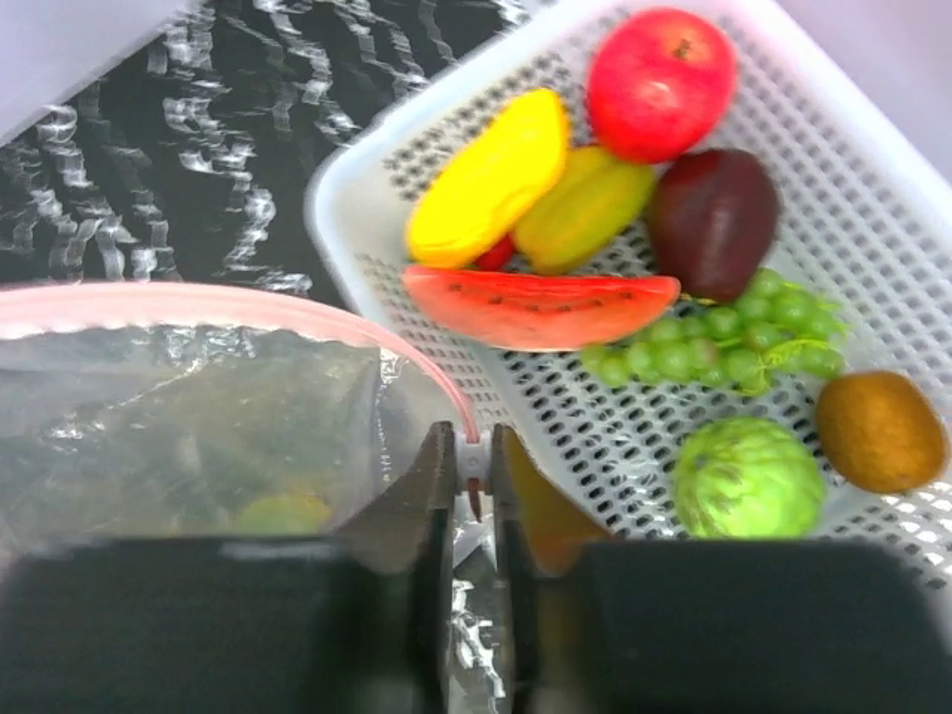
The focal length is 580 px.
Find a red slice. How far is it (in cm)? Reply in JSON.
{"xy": [510, 311], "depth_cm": 33.1}
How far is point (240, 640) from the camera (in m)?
0.030
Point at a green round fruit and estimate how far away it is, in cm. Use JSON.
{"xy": [748, 482], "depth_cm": 28.0}
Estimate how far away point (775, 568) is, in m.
0.032
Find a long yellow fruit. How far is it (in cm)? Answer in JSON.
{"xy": [487, 186], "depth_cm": 32.6}
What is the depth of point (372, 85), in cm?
45.1
